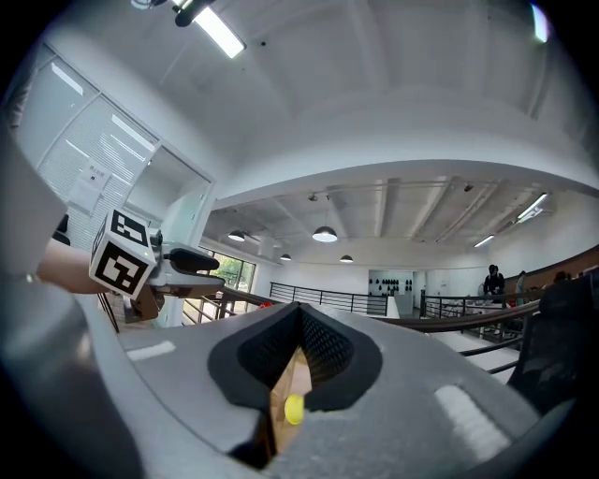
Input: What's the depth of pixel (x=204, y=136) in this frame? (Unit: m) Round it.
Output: 1.66
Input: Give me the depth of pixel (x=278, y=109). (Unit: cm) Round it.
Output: 183
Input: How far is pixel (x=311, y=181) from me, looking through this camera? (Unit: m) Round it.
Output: 1.35
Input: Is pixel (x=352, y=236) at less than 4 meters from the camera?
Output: No
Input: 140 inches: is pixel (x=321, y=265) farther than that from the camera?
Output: Yes
